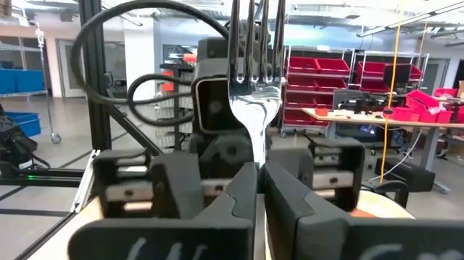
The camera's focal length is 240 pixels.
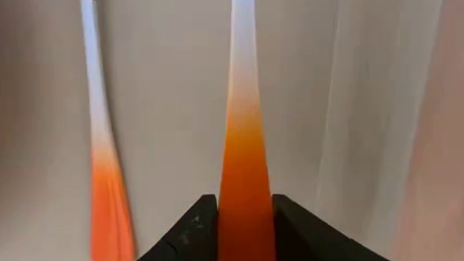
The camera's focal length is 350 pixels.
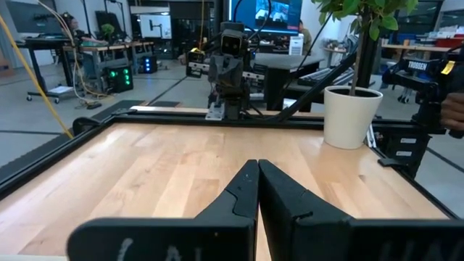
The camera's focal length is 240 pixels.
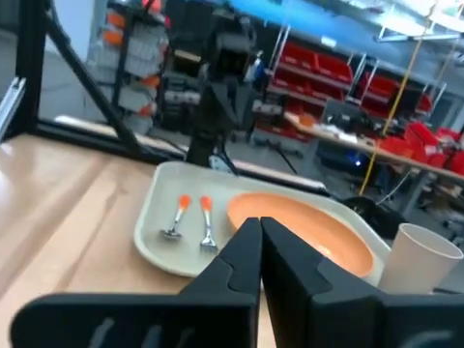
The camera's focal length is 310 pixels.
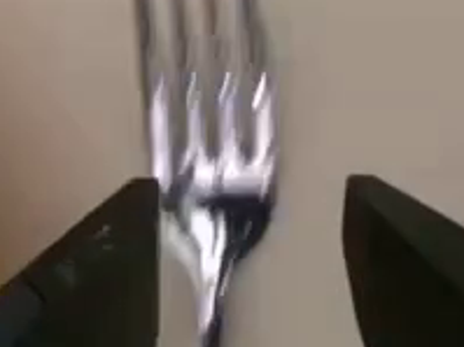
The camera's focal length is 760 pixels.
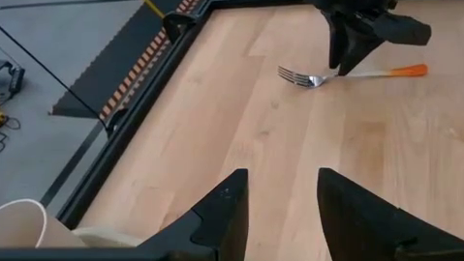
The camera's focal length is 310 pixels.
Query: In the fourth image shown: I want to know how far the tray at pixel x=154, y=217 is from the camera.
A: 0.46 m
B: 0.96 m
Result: A
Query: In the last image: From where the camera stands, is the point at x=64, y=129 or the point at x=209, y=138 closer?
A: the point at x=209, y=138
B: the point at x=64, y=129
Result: A
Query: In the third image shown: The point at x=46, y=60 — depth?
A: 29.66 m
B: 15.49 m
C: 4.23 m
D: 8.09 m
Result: C
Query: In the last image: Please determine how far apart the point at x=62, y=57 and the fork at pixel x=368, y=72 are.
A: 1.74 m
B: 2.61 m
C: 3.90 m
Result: B
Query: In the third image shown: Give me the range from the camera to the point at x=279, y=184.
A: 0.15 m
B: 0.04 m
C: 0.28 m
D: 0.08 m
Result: D
